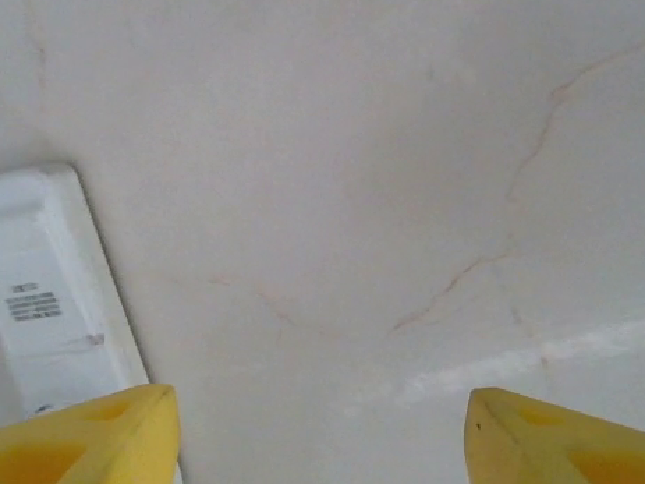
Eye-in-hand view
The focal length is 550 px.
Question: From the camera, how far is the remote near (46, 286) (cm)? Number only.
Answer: 19.5

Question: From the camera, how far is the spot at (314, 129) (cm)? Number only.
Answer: 16.1

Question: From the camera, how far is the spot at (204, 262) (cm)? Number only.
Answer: 18.8

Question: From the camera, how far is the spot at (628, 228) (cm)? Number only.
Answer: 14.4

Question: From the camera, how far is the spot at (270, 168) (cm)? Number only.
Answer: 16.9

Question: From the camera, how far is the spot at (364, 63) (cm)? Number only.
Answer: 15.0

